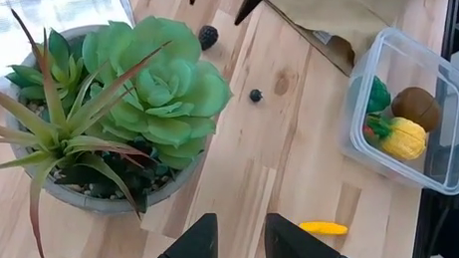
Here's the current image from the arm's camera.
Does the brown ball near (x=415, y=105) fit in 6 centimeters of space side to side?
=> Yes.
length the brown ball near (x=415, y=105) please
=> Approximately 6.4 centimeters.
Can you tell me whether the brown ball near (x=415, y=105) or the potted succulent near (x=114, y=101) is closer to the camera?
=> The potted succulent.
